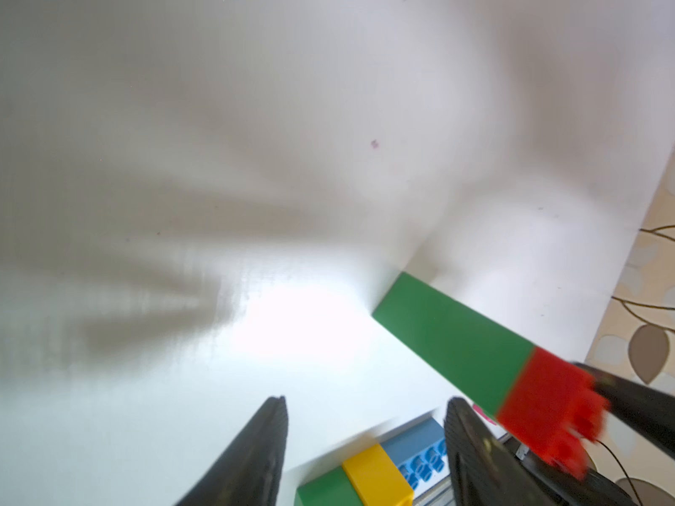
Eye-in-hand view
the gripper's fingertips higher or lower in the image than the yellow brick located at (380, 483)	Higher.
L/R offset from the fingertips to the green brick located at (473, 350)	Right 4.8 cm.
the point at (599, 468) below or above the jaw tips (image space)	Below.
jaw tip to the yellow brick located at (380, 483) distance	12.1 cm.
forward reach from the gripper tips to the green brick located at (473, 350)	3.2 cm.
